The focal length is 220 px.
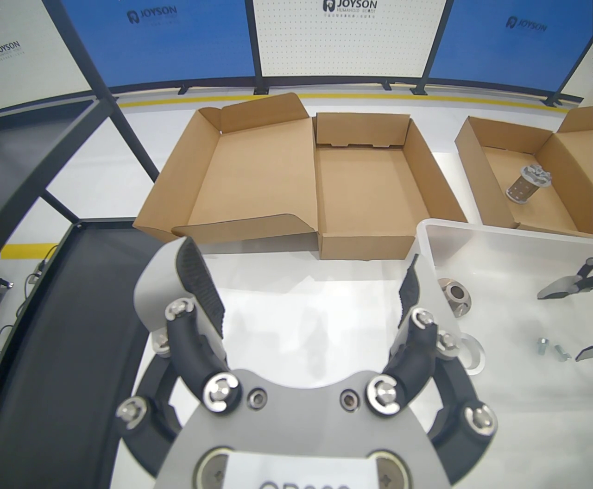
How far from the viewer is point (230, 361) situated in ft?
0.926

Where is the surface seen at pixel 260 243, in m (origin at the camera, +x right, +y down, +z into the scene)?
(-0.056, -0.003, 0.372)

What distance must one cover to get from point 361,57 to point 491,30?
87.0 centimetres

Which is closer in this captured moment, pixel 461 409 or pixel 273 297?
pixel 461 409

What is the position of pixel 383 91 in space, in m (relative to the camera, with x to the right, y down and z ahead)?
(0.710, -1.222, 1.707)

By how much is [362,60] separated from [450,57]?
617 millimetres

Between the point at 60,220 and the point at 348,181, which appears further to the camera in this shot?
the point at 60,220

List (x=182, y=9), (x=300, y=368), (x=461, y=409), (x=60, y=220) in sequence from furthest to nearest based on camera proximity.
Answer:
1. (x=182, y=9)
2. (x=60, y=220)
3. (x=300, y=368)
4. (x=461, y=409)

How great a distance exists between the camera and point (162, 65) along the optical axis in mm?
1640

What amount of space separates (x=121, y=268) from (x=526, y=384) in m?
0.816

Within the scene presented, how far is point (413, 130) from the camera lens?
1.522ft

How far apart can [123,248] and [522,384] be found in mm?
848

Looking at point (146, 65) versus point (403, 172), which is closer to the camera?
point (403, 172)

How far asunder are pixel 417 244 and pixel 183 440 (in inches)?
11.68

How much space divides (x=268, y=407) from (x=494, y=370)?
348 millimetres

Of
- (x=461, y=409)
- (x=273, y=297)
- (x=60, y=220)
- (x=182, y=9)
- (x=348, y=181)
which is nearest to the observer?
(x=461, y=409)

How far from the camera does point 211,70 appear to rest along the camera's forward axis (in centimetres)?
168.8

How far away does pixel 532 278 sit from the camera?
32.6cm

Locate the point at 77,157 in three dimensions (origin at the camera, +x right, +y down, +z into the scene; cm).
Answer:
(-141.7, -57.4, 135.8)

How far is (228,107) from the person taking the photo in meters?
0.438

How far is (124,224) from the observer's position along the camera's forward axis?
639 mm

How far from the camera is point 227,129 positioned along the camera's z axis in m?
0.470

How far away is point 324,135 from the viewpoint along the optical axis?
0.489 m
